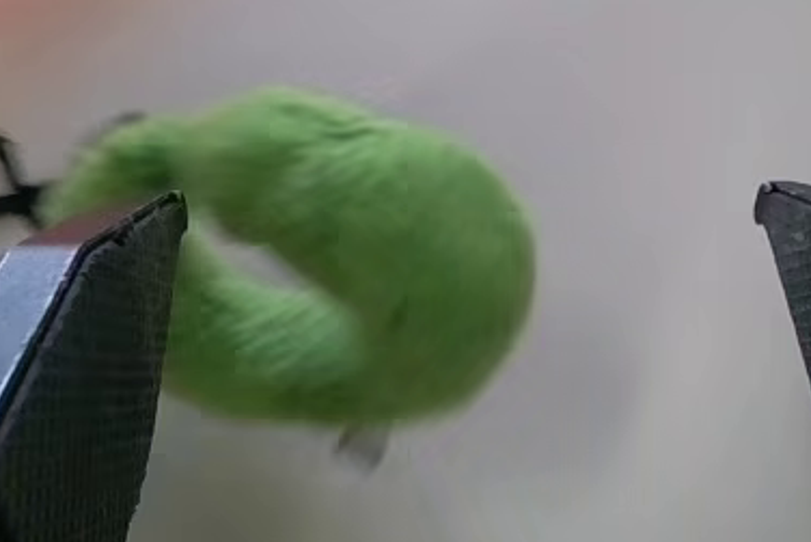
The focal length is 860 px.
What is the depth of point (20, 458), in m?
0.061
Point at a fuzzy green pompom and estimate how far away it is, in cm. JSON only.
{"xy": [404, 236], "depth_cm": 10.3}
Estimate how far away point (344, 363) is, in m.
0.118
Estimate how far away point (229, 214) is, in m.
0.109
